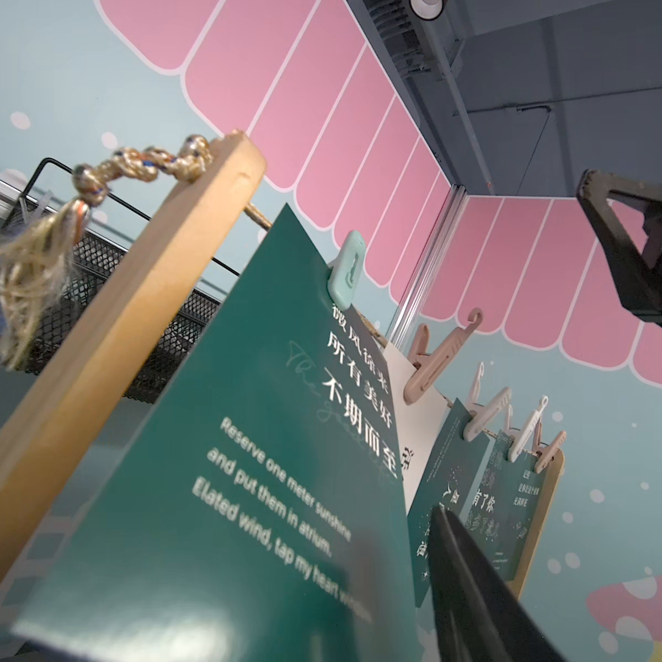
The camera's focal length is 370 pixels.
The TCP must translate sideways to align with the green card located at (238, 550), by 0.021 meters left.
